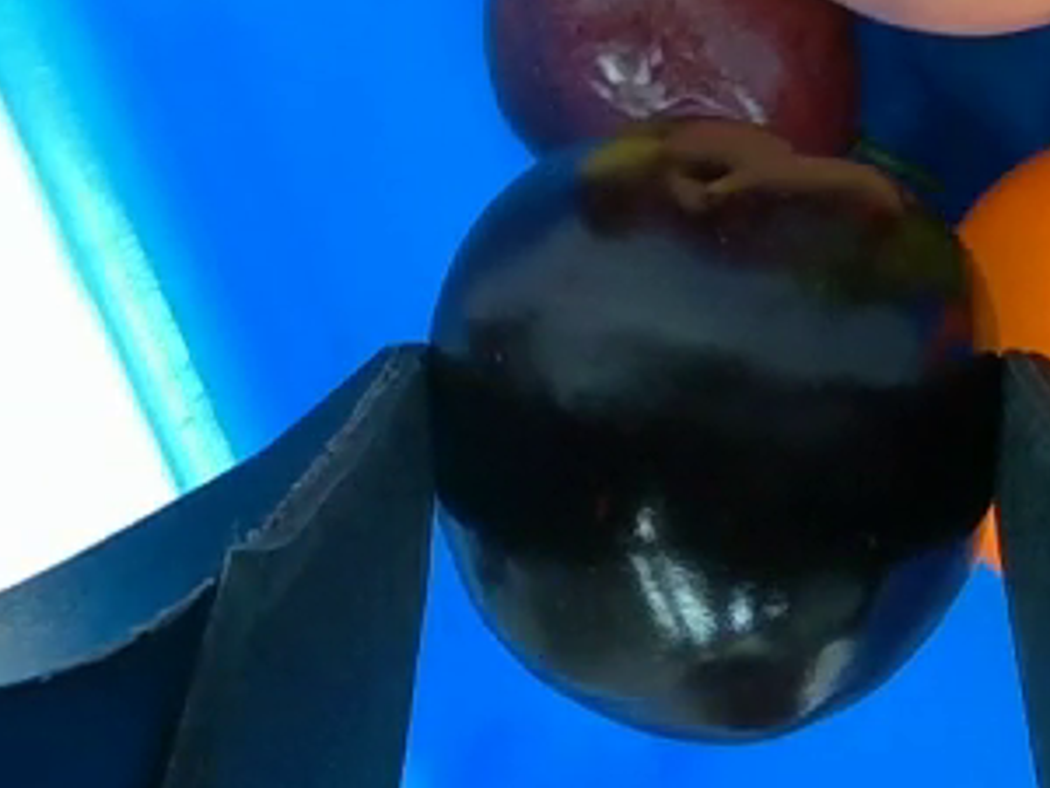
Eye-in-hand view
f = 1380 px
Query: Give the pixel coordinates of a plum.
Result: (708,467)
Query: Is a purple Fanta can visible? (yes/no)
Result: No
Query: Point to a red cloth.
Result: Not in this picture
